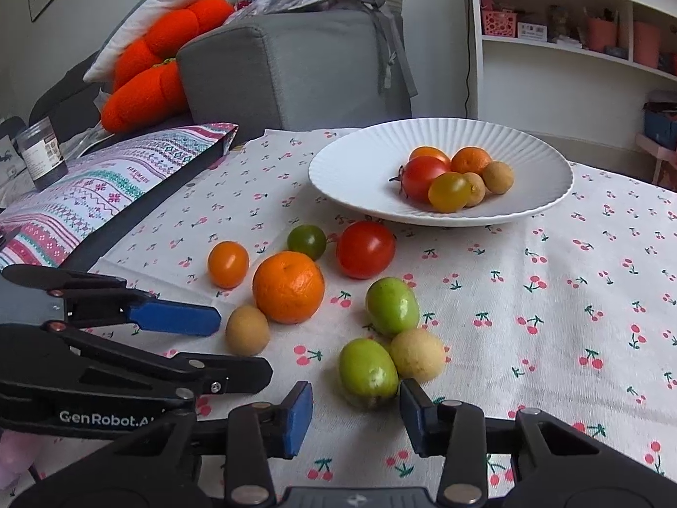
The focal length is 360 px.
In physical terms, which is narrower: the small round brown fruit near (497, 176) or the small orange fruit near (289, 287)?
small round brown fruit

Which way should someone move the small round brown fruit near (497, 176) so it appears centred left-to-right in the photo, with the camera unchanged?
left

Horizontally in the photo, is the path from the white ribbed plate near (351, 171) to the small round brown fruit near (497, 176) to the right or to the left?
right

